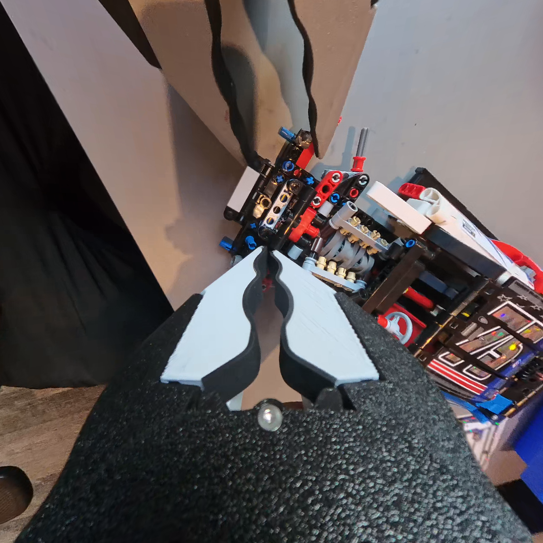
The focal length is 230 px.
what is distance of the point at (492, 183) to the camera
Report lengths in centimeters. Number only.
16.6

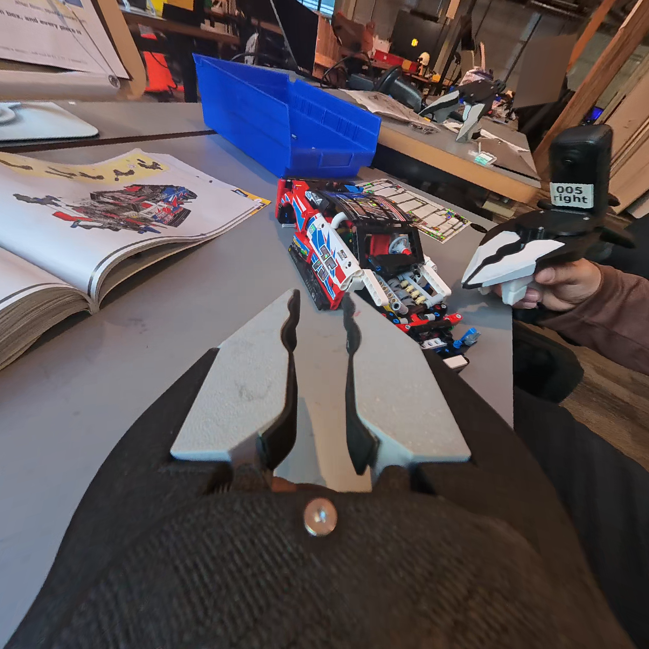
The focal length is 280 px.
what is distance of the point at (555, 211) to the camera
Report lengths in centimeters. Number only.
31.9

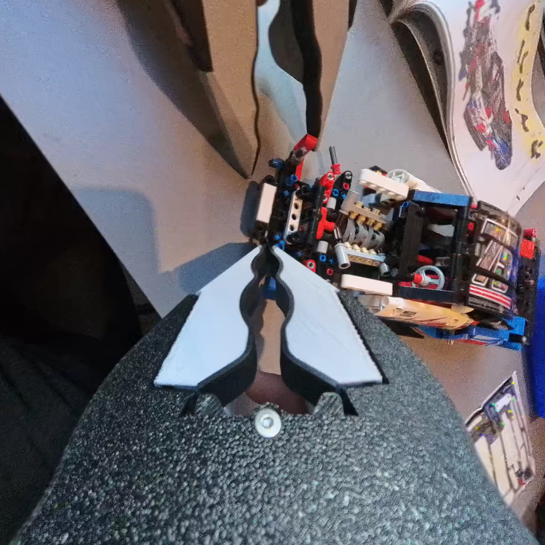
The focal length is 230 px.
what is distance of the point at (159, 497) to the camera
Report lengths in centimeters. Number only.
4.1

